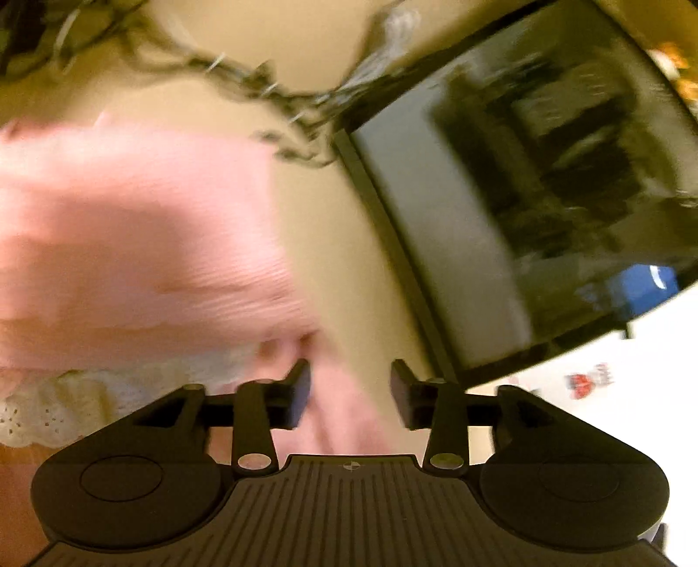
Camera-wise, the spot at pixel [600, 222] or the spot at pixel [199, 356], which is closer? The spot at pixel [199, 356] is closer.
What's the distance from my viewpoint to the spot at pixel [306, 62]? About 31.2 cm.
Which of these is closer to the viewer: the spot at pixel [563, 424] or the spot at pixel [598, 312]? The spot at pixel [563, 424] sits closer.
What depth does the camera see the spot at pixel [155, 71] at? Looks like 20.5 cm.
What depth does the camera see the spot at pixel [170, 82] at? Its depth is about 21.8 cm.
